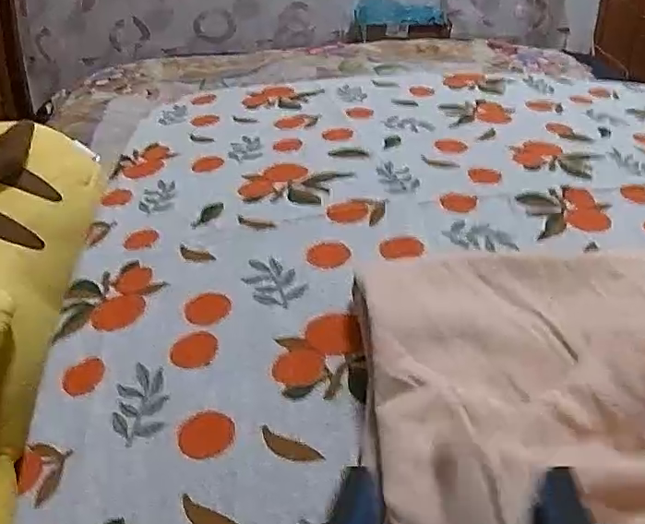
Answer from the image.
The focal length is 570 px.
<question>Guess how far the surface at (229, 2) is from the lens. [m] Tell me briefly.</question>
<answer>From where the picture was taken, the surface at (229, 2) is about 1.989 metres away.</answer>
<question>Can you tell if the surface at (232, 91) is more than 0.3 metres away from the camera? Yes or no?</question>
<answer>yes</answer>
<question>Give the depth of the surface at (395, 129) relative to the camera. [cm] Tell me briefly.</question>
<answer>Relative to the camera, the surface at (395, 129) sits at a depth of 38.1 centimetres.</answer>
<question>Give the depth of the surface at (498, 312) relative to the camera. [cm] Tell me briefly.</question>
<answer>In this image, the depth of the surface at (498, 312) is roughly 18.4 centimetres.</answer>
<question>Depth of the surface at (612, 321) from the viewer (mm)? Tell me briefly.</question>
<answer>The surface at (612, 321) has a depth from the camera of 177 millimetres.</answer>
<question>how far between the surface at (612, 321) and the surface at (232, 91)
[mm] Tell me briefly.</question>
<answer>The distance separating the surface at (612, 321) and the surface at (232, 91) is roughly 370 millimetres.</answer>
